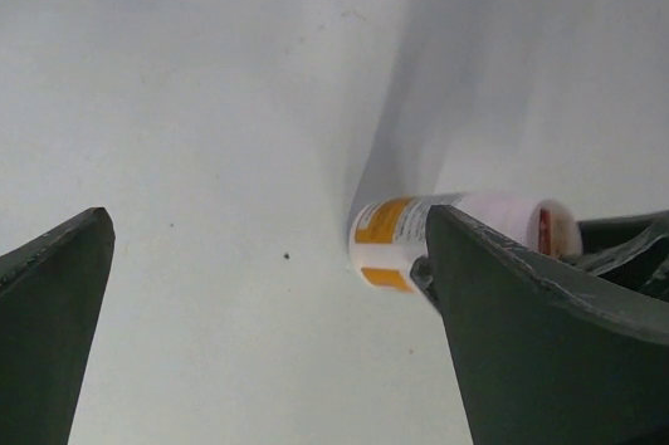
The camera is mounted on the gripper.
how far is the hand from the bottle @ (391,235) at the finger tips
Roughly 13.1 cm.
